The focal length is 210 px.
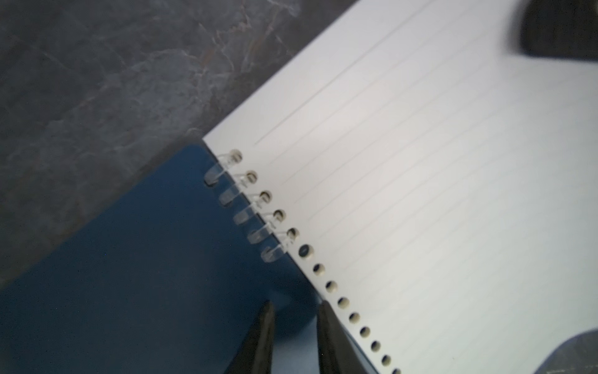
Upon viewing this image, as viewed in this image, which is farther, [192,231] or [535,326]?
[535,326]

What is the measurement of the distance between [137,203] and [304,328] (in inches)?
3.47

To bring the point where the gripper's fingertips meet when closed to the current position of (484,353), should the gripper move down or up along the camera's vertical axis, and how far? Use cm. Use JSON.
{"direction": "down", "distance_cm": 2.7}

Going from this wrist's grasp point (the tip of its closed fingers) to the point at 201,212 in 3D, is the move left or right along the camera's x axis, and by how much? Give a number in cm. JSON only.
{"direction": "left", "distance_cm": 4.1}

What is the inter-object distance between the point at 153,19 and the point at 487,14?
144mm

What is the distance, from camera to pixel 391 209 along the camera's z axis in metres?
0.095

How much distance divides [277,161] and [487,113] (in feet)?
0.327

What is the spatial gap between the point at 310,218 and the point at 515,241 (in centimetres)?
10.4

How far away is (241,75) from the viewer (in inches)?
3.60

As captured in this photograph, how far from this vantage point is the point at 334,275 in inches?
3.83

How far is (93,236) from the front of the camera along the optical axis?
82 mm

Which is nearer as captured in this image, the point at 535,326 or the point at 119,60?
the point at 119,60

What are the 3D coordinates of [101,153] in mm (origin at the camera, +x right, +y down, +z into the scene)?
(-79, -13, 84)

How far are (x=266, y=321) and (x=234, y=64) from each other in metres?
0.099

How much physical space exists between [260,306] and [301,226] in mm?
38

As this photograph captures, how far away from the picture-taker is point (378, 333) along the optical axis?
10.0 centimetres

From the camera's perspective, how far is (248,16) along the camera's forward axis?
9.2cm

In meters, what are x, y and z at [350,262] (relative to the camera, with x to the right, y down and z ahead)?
(0.025, 0.032, 0.097)

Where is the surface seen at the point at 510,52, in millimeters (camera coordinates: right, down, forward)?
(98, -59, 96)

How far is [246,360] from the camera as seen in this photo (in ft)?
0.203

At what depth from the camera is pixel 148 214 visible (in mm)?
85

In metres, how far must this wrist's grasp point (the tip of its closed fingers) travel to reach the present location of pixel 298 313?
0.003

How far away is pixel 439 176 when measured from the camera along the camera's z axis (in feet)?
0.315

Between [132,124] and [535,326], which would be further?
[535,326]

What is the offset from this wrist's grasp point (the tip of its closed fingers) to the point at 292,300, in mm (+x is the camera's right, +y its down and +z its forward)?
(-2, -2, 0)
